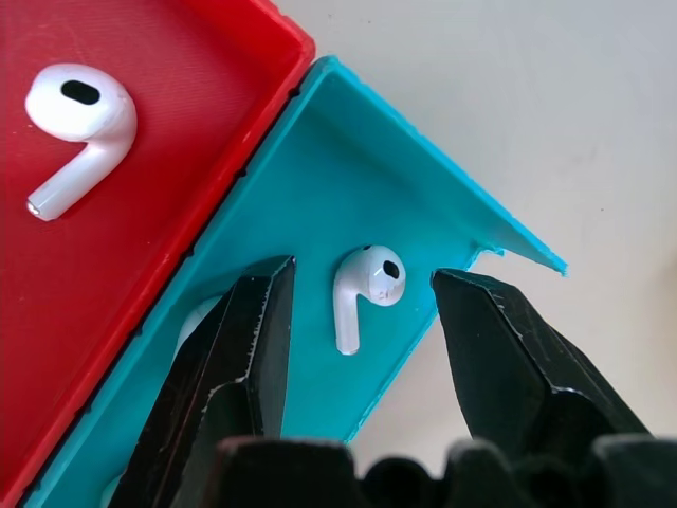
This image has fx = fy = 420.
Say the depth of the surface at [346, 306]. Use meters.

0.11 m

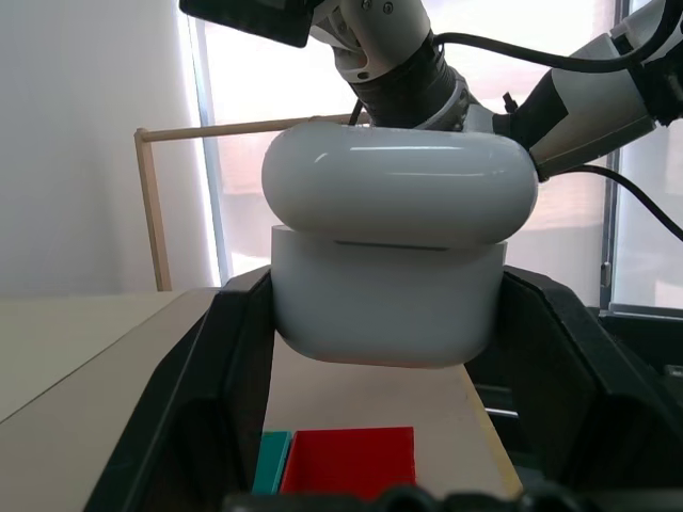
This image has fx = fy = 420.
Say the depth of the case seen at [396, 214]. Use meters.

0.07 m

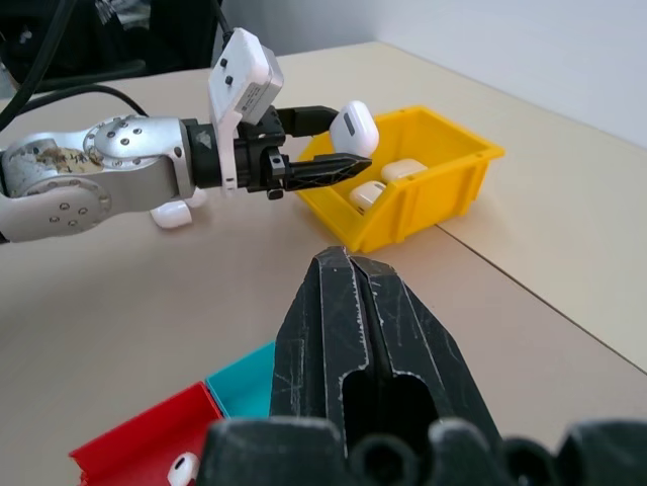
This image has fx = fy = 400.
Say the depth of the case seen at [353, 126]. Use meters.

0.31 m

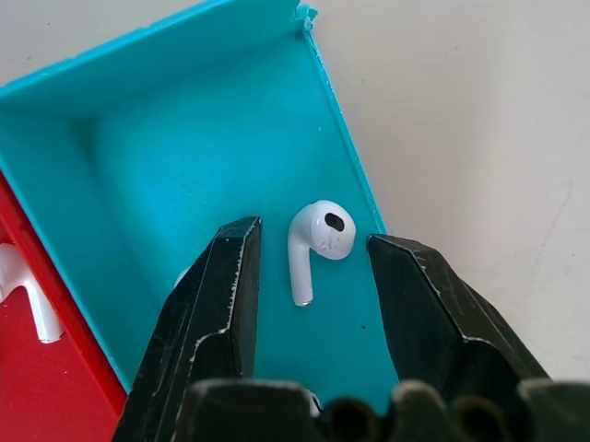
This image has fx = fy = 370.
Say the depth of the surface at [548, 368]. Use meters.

0.14 m

